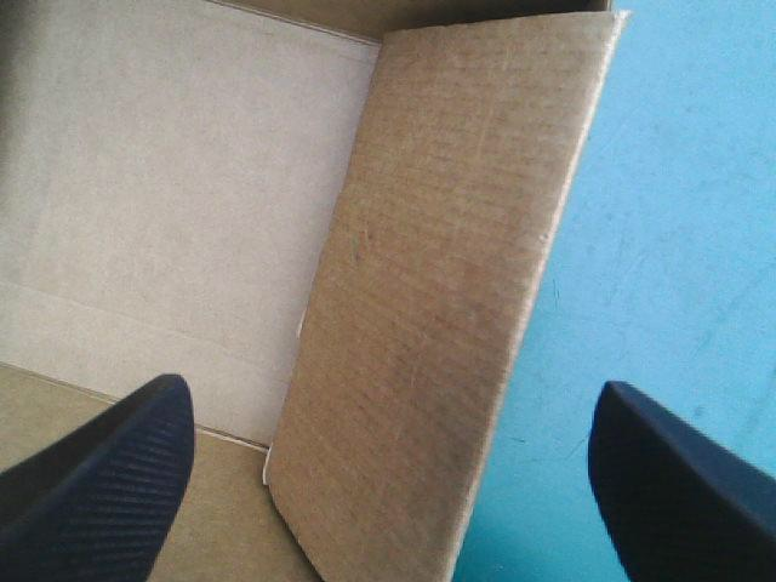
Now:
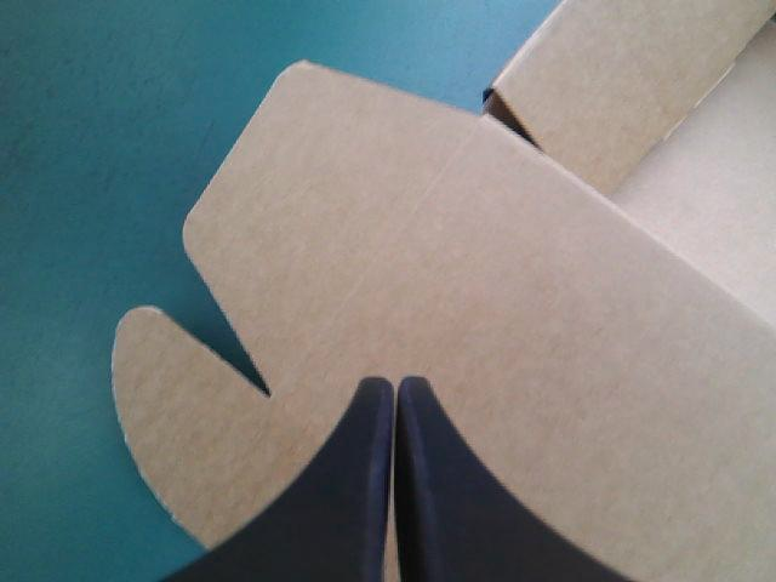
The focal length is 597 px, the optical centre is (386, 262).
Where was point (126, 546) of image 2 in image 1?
out of view
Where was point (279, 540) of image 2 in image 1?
on the gripper
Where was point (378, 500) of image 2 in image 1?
on the gripper
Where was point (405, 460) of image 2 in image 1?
on the gripper
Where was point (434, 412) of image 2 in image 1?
on the gripper
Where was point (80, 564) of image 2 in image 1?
out of view
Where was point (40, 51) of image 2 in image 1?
out of view
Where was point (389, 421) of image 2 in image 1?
on the gripper
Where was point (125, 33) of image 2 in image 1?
out of view
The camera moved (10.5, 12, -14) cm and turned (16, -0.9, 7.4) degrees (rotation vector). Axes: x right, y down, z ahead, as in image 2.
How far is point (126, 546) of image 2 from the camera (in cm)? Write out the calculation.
Match in image 1: out of view, so can't triangulate
Estimated depth ≈ 34.5 cm
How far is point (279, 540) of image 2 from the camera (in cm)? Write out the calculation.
Match in image 1: it moves with the camera, so can't triangulate
Estimated depth ≈ 6.6 cm
